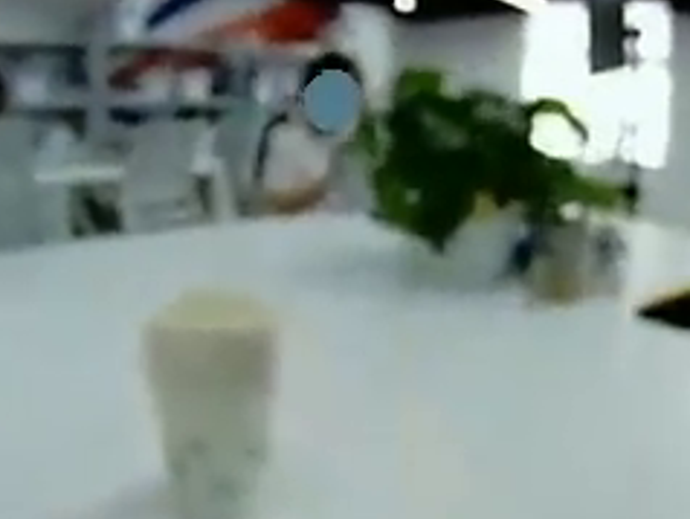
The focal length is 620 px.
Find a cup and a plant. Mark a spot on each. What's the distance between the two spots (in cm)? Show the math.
Cup: pixel (213, 343), depth ≈ 28.7 cm
Plant: pixel (450, 155), depth ≈ 72.5 cm
Offset across the image ≈ 34.4 cm
Depth offset = 72.5 − 28.7 = 43.8 cm
Distance = √(offset across the image² + depth offset²) = √(34.4² + 43.8²) = 55.7 cm
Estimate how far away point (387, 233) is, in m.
1.245
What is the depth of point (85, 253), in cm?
103.7
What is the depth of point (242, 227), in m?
1.295
